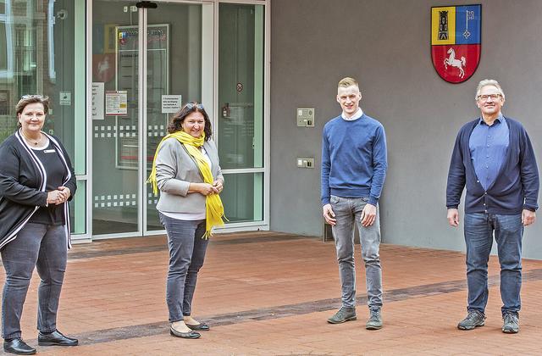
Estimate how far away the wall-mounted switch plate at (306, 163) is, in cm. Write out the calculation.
Endpoints: (296, 162), (314, 162)
Real size: about 24.1 cm
Size in the image = 314 - 296 = 18 px
Focal length: about 1060 px
Depth = focal length * real size / size in the image = 1060 * 24.1 / 18 = 1419.2 cm
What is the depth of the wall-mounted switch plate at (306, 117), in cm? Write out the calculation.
Endpoints: (305, 107), (305, 126)
Real size: about 26.8 cm
Size in the image = 126 - 107 = 19 px
Depth = focal length * real size / size in the image = 1060 * 26.8 / 19 = 1495.2 cm
